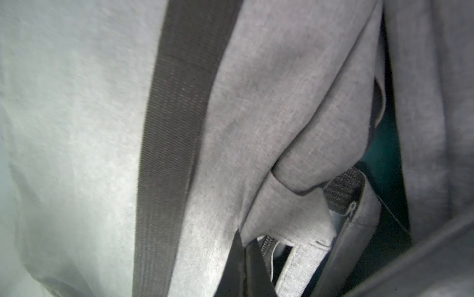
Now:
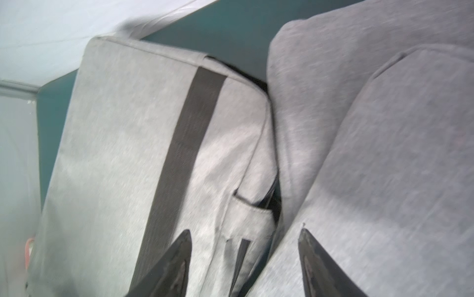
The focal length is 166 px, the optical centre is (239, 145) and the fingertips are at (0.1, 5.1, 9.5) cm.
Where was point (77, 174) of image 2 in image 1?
[33, 131]
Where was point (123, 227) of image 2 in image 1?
[110, 207]
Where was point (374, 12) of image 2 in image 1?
out of view
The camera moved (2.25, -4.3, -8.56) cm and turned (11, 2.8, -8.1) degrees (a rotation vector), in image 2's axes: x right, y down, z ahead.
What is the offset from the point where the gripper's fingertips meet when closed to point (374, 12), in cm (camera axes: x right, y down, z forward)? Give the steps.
In image 1: out of view, so can't triangulate
Estimated depth ≈ 13.1 cm
Right of the camera ≈ 10.7 cm
Down from the camera ≈ -9.8 cm
Offset = (right, down, depth) − fingertips = (10.7, -9.8, 13.1) − (0.1, 5.1, 9.5) = (10.6, -14.9, 3.6) cm
Between the fingers? no
